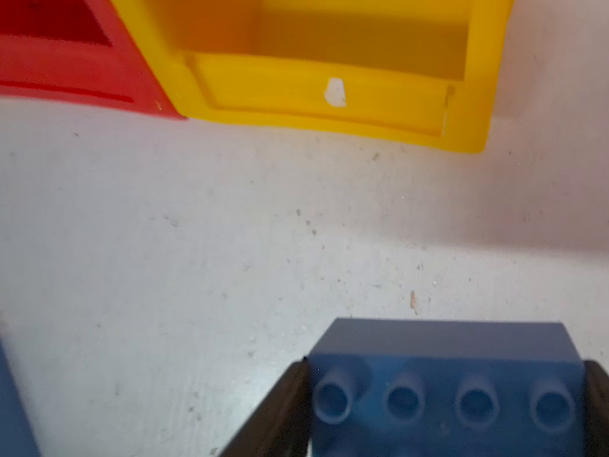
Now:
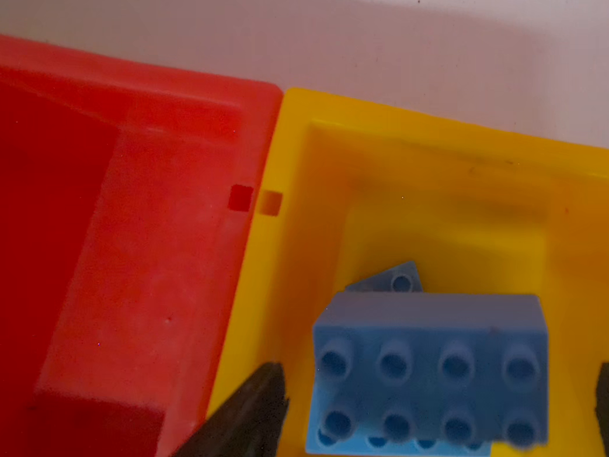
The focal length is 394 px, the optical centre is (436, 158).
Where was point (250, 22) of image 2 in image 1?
out of view
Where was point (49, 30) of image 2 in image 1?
out of view
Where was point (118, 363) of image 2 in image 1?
out of view
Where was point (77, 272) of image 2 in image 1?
out of view
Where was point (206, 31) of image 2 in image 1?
out of view
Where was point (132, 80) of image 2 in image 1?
out of view
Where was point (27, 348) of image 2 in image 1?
out of view
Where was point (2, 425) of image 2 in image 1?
out of view
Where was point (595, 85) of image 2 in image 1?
out of view
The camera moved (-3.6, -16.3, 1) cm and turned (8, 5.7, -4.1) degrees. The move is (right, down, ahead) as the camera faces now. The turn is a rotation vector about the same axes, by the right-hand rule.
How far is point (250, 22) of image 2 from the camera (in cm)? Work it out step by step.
Match in image 1: out of view, so can't triangulate
Depth ≈ 21.7 cm
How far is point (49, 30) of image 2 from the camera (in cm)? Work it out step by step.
Match in image 1: out of view, so can't triangulate
Depth ≈ 21.5 cm
